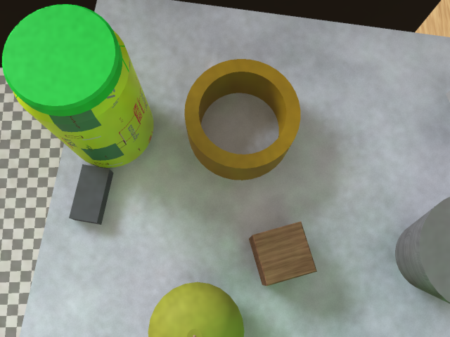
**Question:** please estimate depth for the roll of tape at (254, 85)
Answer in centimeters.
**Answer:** About 42.1 cm.

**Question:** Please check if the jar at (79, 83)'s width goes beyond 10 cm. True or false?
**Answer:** False.

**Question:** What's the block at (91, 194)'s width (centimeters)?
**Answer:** About 2.8 cm.

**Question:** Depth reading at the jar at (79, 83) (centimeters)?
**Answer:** About 28.3 cm.

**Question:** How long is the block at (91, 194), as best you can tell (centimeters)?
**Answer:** About 5.0 cm.

